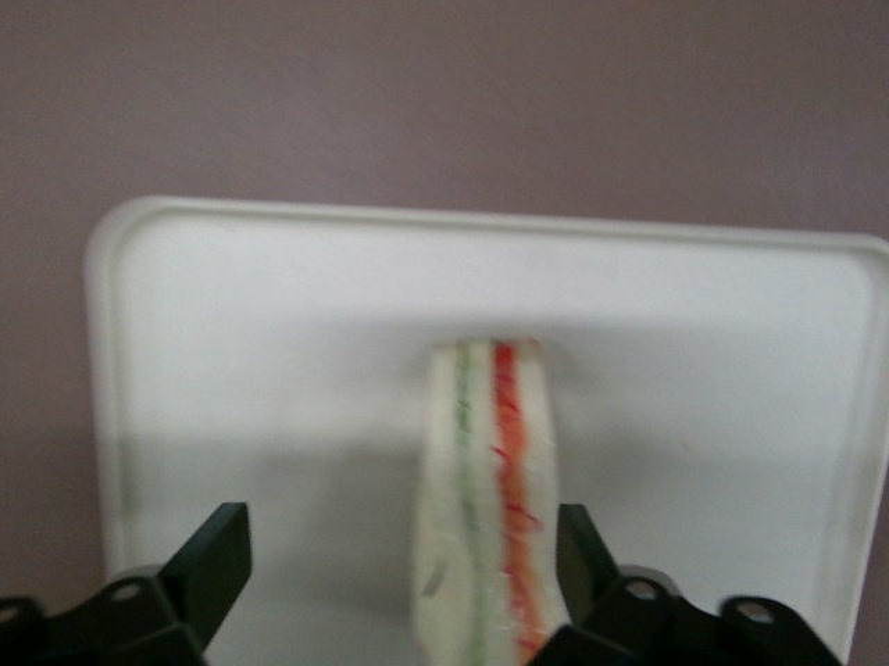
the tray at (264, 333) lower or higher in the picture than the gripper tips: higher
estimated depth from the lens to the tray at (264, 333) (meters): 0.250
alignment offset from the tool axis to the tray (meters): left 0.073, up 0.040
